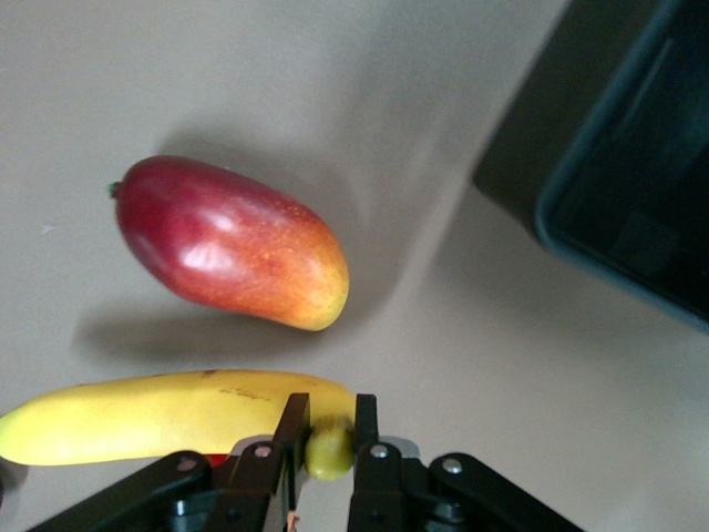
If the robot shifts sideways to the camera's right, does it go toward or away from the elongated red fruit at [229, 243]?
away from

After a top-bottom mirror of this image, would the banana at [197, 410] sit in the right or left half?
left

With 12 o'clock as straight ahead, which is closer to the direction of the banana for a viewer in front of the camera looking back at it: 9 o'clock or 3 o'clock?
3 o'clock

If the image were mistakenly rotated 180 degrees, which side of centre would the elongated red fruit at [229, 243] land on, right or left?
right

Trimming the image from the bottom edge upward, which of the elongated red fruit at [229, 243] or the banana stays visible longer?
the elongated red fruit

